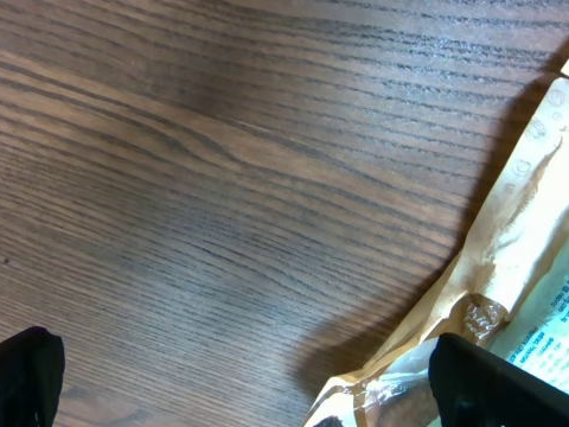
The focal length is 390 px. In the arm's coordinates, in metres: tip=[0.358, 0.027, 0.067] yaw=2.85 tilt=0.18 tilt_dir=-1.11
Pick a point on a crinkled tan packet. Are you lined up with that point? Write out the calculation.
Crinkled tan packet: pixel (557, 179)
Where the gripper would land: (262, 238)
Gap right in the image ≈ 0.107 m
Gap up in the image ≈ 0.031 m
Image right, in the arm's axes = (cos(yaw), sin(yaw)) = (cos(2.85), sin(2.85)) = (-0.958, 0.287)
Image up, in the arm's axes = (-sin(yaw), cos(yaw)) = (-0.287, -0.958)
Move = gap right × image right + gap up × image up = 0.107 × (-0.958, 0.287) + 0.031 × (-0.287, -0.958) = (-0.111, 0.001) m
New position = tip + move = (0.358, 0.027) + (-0.111, 0.001) = (0.247, 0.028) m
Distance to move = √((-0.111)² + 0.001²) = 0.111 m
Lined up (within 0.02 m)? 0.111 ≥ 0.02, so no
